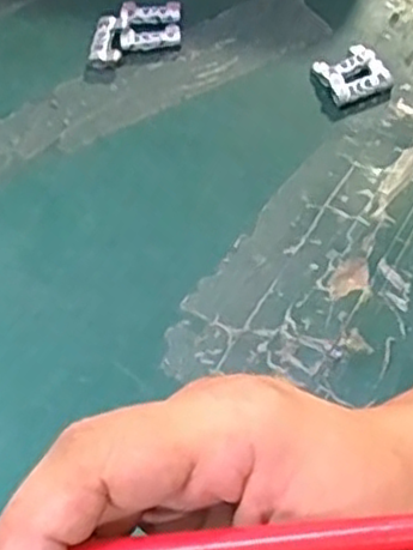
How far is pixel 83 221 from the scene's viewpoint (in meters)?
0.357

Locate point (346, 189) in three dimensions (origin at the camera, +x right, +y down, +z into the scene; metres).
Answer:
(0.062, -0.038, 0.353)

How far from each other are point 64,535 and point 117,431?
0.077 feet

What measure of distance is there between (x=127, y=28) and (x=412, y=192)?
16.6cm

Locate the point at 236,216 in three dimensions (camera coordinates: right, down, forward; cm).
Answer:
(1.3, -2.6, 35.3)

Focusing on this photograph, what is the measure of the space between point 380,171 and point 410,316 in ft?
0.250

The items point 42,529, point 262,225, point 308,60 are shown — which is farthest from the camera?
point 308,60

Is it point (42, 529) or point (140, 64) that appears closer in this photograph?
point (42, 529)

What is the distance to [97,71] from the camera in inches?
15.82

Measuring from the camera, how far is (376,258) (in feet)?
1.100

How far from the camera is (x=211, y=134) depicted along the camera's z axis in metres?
0.379

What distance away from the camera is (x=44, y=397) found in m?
0.313

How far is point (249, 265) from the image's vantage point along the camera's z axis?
339 millimetres

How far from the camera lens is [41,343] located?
0.327m

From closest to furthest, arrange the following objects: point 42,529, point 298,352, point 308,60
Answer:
1. point 42,529
2. point 298,352
3. point 308,60

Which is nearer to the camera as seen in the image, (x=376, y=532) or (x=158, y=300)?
(x=376, y=532)

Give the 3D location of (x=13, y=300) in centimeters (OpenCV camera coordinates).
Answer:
(-7.7, 1.0, 33.9)

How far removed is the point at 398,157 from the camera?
1.195 ft

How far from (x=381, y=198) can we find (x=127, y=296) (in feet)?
0.389

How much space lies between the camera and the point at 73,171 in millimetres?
371

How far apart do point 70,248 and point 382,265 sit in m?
0.133
